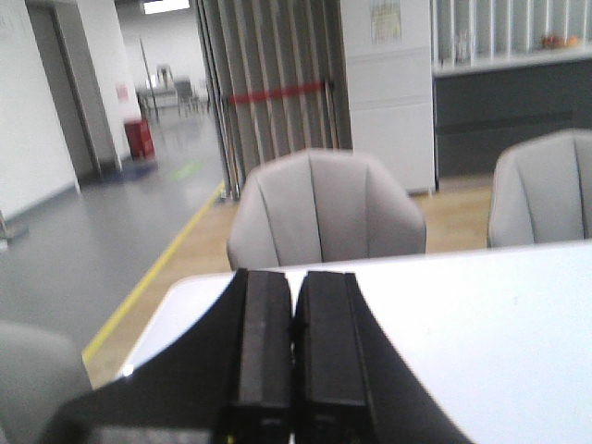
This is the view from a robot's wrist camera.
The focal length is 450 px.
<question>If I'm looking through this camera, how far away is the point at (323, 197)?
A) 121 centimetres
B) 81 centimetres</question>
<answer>A</answer>
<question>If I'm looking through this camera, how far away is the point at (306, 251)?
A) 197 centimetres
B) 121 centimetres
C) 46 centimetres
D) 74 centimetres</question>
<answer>B</answer>
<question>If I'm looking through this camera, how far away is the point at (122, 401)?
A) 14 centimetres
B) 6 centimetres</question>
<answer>B</answer>
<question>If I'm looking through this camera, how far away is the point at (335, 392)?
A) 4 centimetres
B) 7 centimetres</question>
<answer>B</answer>
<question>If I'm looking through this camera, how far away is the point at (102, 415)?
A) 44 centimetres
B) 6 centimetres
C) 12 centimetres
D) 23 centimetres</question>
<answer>B</answer>
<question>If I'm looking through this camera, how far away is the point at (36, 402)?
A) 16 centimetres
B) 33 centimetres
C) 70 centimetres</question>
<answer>C</answer>
